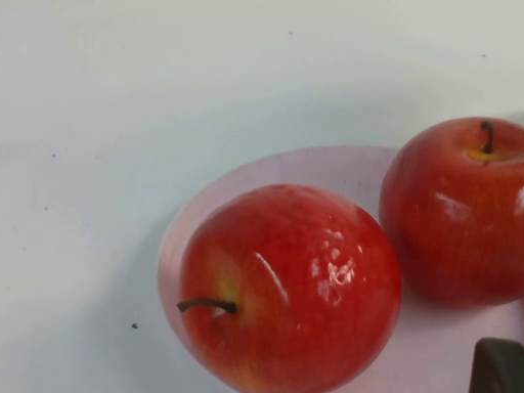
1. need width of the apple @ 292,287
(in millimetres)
80 millimetres.
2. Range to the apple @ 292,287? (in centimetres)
19.6 centimetres.
